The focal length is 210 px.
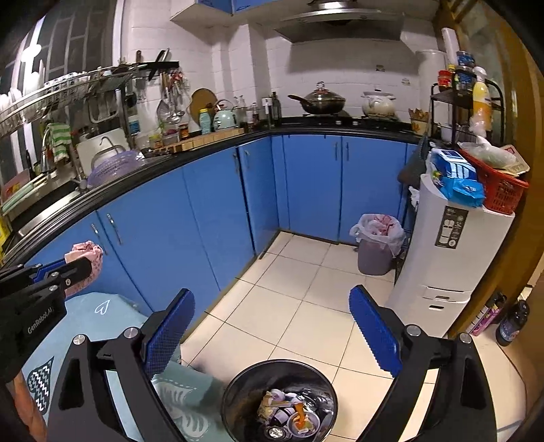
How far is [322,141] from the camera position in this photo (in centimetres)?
110.8

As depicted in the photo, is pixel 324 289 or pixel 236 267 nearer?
pixel 324 289

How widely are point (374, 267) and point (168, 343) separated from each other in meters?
1.23

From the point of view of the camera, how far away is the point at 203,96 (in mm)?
1282

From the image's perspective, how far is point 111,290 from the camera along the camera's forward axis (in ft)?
1.75

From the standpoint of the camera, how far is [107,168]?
591mm

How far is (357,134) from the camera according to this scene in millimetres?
992

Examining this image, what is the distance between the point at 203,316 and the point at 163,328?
3.482 feet

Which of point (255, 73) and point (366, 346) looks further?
point (255, 73)

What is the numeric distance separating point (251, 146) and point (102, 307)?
3.350 ft

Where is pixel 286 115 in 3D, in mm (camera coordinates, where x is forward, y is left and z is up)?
(1630, -127, 1008)

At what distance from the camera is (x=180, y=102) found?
1111 millimetres

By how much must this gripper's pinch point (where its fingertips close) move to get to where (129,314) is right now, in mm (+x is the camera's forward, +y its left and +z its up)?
(201, 290, -133)

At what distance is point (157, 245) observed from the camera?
0.70m

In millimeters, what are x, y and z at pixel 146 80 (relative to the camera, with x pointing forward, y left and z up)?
(855, 763, 922)

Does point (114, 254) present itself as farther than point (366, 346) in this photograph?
No

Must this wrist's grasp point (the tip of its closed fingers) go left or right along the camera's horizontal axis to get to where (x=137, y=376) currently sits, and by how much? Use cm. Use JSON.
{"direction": "left", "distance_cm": 4.7}

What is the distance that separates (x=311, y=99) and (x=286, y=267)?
1.13 meters

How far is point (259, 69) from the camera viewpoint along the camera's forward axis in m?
1.34

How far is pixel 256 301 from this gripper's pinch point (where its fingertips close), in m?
1.03

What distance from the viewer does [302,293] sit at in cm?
110.5

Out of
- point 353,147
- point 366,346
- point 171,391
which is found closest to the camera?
point 171,391

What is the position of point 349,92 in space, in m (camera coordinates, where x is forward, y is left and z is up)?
(1.284, -0.605, 1.080)

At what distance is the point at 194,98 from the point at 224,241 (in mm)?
1078

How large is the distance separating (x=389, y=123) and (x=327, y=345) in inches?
52.31

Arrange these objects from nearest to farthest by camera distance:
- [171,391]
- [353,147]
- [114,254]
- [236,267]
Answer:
[171,391]
[114,254]
[353,147]
[236,267]

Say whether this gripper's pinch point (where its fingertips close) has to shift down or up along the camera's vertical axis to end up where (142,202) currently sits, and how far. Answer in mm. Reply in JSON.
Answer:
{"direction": "up", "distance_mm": 136}
